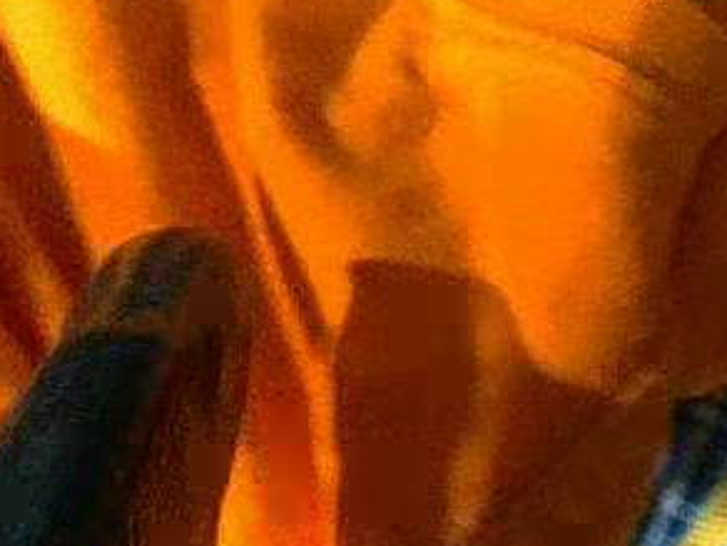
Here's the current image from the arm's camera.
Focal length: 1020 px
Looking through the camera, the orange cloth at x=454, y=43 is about 11.6 cm away.
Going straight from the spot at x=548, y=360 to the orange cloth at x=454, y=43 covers 4.0 cm.
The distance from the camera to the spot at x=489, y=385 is 10.4 cm.
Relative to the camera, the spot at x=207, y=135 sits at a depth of 12.4 cm.
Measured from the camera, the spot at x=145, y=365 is 7.6 cm away.
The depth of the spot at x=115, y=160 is 12.3 cm.
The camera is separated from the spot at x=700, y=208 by 10.2 cm.
